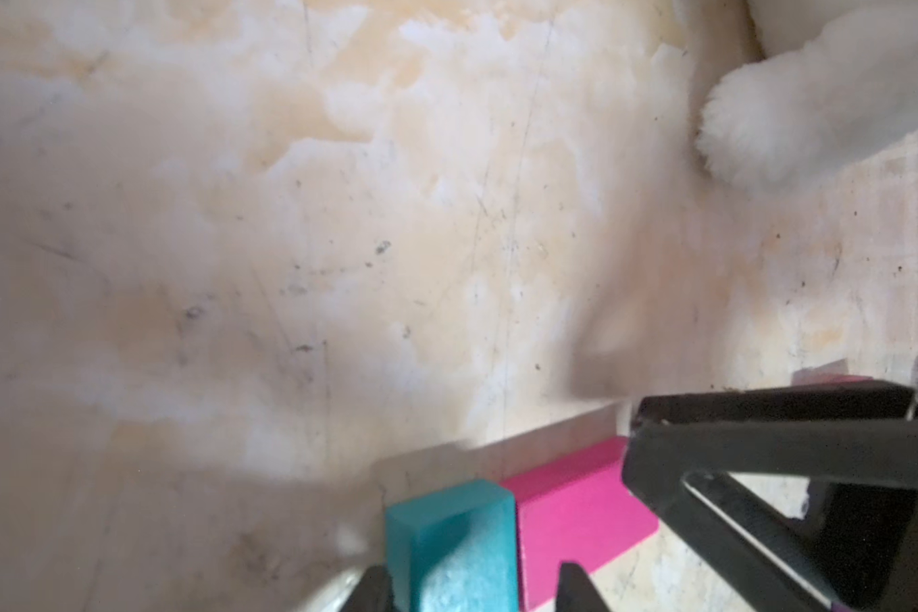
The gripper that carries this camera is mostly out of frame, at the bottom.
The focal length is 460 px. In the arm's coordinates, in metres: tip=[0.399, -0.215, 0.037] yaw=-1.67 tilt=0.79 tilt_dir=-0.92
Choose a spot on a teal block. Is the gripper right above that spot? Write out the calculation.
Teal block: at (450, 563)
Where the gripper would land: (447, 574)
Offset right in the picture ≈ 0.000 m
Offset up in the picture ≈ 0.002 m
Picture right, in the arm's axes = (cos(yaw), sin(yaw)) = (cos(-1.67), sin(-1.67)) = (-0.099, -0.995)
Picture up, in the arm's axes = (-sin(yaw), cos(yaw)) = (0.995, -0.099)
Move = offset right × picture right + offset up × picture up = 0.000 × (-0.099, -0.995) + 0.002 × (0.995, -0.099) = (0.002, 0.000) m
Goal = tip + move = (0.399, -0.215) + (0.002, 0.000) = (0.401, -0.215) m
Length of the move = √(0.002² + 0.000²) = 0.002 m
Lined up (within 0.02 m)? 0.002 < 0.02, so yes
